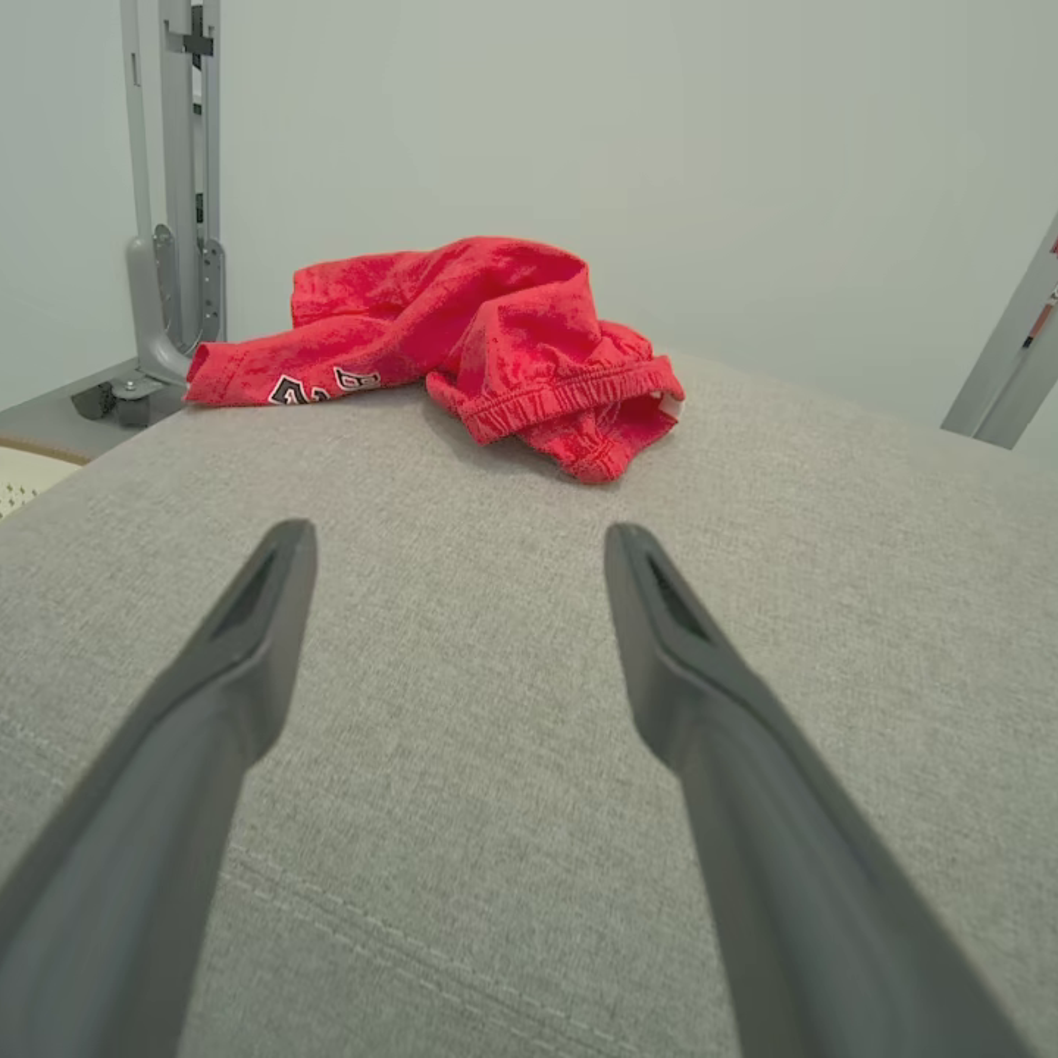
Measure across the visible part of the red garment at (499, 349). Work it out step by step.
Physical size ≈ 24.0 cm
Edge pixels: (291, 306), (681, 387)
Size in pixels = √((681 − 291)² + (387 − 306)²) = 398 px
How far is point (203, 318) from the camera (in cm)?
112.6
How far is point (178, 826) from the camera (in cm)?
6.6
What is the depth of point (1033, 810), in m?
0.230
